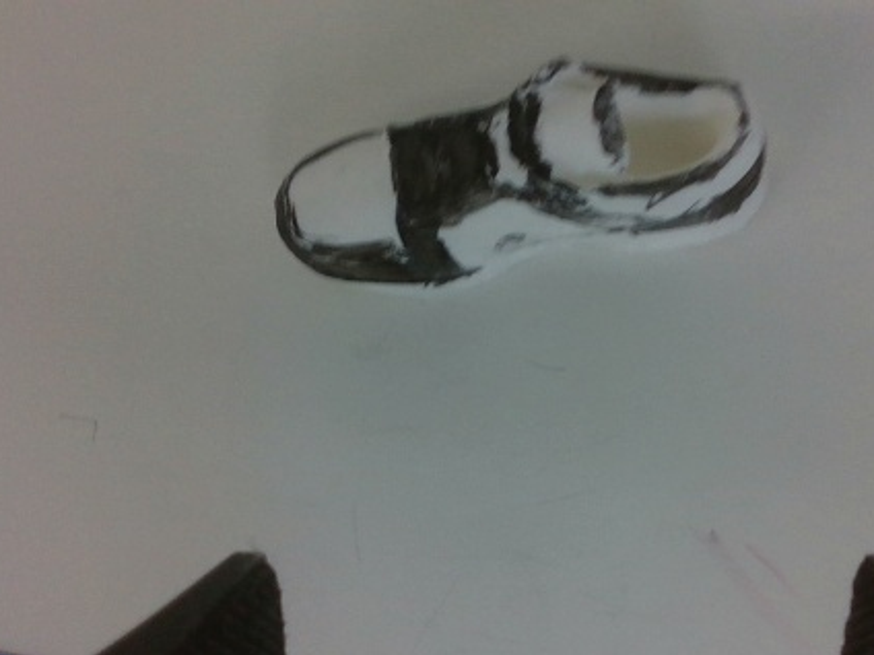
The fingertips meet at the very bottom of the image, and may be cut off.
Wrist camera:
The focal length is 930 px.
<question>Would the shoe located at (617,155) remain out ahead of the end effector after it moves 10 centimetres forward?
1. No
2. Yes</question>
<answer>2.</answer>
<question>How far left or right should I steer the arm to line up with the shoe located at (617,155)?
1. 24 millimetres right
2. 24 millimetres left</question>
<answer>1.</answer>
